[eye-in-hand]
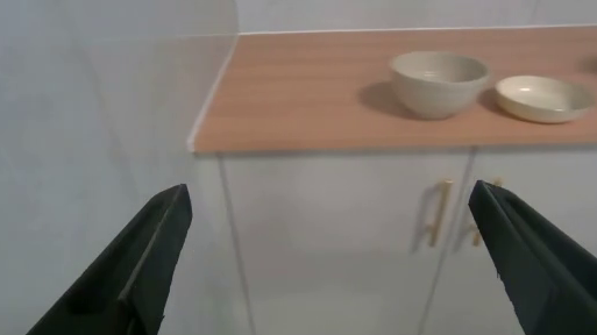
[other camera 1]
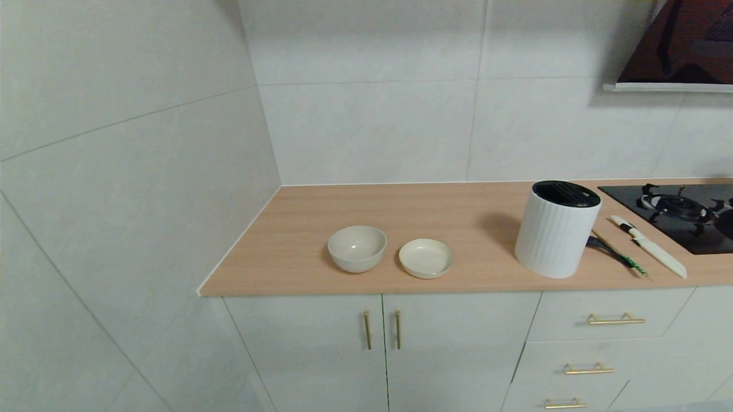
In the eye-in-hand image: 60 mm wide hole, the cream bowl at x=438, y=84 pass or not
No.

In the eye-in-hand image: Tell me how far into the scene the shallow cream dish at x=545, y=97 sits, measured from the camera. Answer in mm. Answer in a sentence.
It's about 625 mm away.

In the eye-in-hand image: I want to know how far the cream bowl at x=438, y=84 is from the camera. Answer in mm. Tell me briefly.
Roughly 508 mm from the viewpoint.

